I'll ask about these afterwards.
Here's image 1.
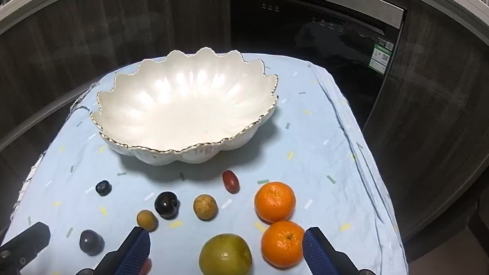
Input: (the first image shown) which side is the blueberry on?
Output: left
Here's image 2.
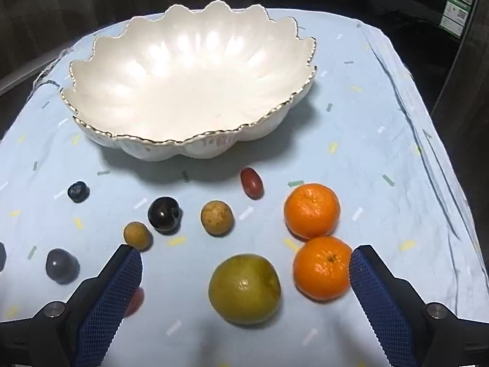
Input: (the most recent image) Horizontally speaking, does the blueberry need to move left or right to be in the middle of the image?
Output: right
